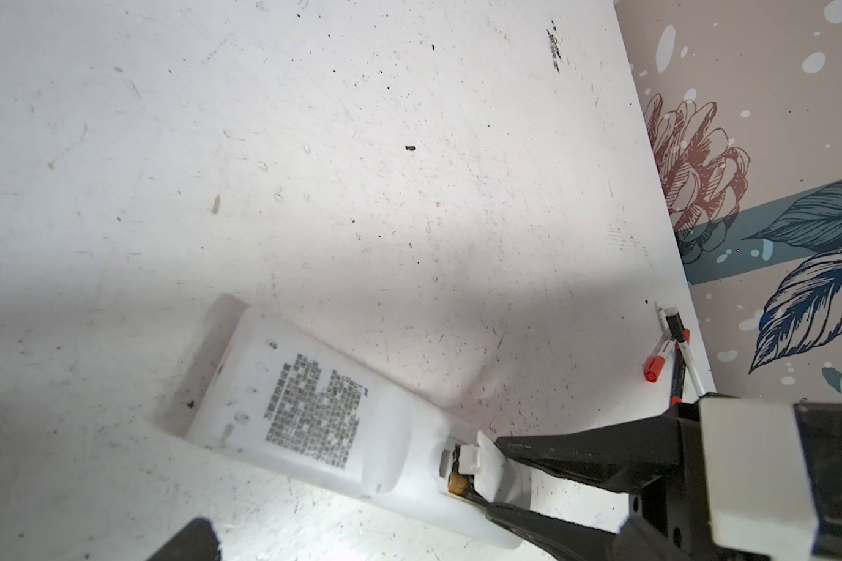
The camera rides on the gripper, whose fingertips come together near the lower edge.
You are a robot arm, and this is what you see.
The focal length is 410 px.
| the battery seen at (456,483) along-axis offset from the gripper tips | 7.5 cm. |
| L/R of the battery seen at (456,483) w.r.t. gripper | Right. |
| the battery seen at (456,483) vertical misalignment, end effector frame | 7.1 cm down. |
